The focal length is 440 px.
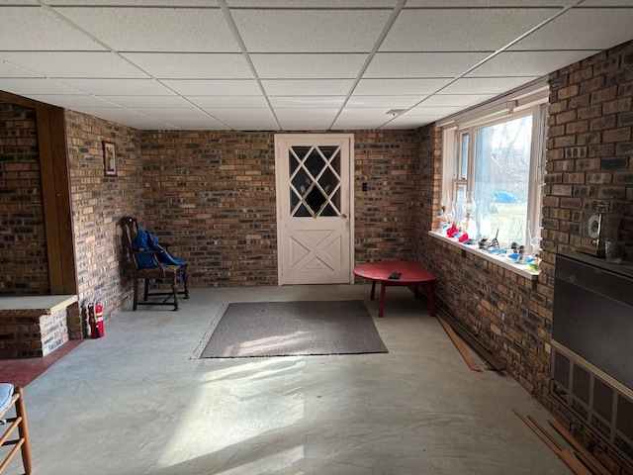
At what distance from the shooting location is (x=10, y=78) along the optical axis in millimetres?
2926

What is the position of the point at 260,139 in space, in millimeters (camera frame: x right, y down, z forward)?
(-804, -1417, 6277)

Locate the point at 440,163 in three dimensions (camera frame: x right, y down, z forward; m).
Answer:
(1.58, -0.94, 5.56)

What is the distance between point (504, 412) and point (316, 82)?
2.62 m

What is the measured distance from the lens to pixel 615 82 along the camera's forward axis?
2367mm

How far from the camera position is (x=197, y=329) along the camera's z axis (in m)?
4.70

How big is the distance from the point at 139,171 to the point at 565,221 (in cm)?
539

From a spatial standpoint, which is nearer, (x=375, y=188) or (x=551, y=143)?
(x=551, y=143)

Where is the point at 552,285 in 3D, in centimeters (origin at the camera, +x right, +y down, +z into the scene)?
(158, 32, 293)

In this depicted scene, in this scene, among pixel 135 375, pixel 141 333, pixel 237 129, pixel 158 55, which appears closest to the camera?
pixel 158 55

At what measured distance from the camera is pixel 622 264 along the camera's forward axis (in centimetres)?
216

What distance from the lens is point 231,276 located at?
6512 mm

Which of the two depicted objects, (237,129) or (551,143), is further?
(237,129)

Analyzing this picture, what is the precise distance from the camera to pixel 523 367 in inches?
131

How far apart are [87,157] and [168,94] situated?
173 centimetres

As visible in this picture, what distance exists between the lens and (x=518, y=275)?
11.0 ft

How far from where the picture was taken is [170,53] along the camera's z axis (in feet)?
7.71

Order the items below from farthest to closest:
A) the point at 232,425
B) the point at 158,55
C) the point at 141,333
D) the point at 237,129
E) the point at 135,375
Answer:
the point at 237,129, the point at 141,333, the point at 135,375, the point at 232,425, the point at 158,55

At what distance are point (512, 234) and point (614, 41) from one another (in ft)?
6.65

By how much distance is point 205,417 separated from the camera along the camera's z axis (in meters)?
2.96

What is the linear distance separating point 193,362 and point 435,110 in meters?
3.41

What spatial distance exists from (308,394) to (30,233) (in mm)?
3182

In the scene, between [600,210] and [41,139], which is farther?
[41,139]
